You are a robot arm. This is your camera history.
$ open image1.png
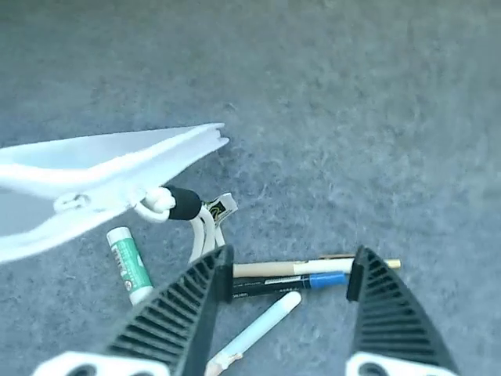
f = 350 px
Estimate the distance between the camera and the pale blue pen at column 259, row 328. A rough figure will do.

~263 millimeters

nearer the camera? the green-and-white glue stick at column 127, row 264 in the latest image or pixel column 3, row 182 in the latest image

pixel column 3, row 182 in the latest image

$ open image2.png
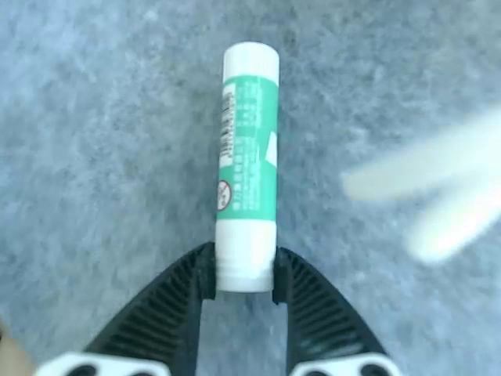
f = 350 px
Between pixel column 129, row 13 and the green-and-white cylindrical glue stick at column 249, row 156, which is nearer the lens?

the green-and-white cylindrical glue stick at column 249, row 156

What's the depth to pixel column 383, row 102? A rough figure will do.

~134 millimeters

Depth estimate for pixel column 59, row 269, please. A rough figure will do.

~139 millimeters

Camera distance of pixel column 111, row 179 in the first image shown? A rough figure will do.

~160 millimeters

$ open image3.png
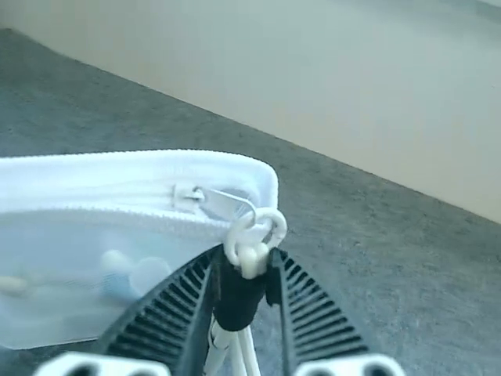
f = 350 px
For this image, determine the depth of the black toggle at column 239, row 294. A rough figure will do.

~121 millimeters

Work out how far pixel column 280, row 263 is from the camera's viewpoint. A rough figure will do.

~113 millimeters

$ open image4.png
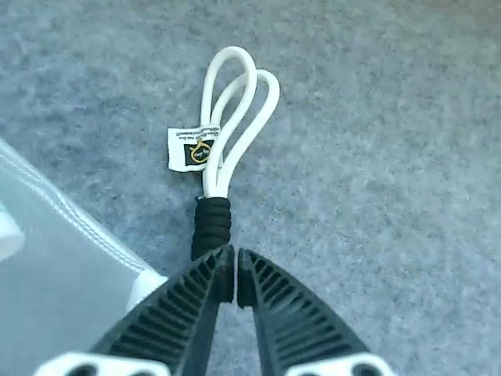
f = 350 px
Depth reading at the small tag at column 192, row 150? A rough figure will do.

~184 millimeters

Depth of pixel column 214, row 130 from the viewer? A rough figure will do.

~192 millimeters

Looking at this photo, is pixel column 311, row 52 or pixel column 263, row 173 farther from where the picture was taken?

pixel column 311, row 52

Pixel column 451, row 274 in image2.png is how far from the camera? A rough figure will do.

~122 millimeters

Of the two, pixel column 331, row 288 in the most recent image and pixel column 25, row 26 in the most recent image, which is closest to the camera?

pixel column 331, row 288 in the most recent image

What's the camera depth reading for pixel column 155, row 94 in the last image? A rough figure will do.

~201 millimeters

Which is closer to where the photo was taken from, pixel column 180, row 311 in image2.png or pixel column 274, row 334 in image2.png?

pixel column 180, row 311 in image2.png

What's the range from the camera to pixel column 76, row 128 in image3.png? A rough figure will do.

~445 millimeters

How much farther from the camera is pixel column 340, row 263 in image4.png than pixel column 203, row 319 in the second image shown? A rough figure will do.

45 millimeters

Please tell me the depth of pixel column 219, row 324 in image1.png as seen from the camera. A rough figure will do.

~279 millimeters

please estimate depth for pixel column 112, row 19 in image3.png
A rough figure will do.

~545 millimeters

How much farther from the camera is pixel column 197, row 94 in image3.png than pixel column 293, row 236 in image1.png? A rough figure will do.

278 millimeters

